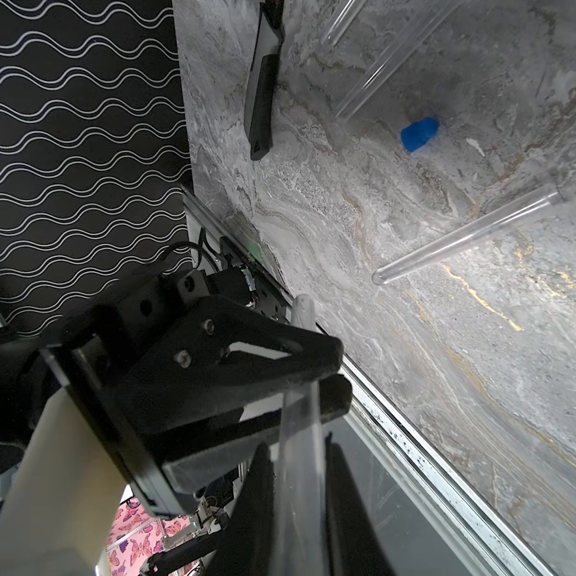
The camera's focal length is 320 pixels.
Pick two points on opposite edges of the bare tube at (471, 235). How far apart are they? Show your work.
Physical size: about 14.5 cm
Edges: (376, 284), (558, 192)
Size in the image = sqrt((558 - 376)^2 + (284 - 192)^2) = 204 px
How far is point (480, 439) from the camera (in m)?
0.259
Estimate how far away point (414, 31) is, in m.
0.207
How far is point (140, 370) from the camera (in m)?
0.123
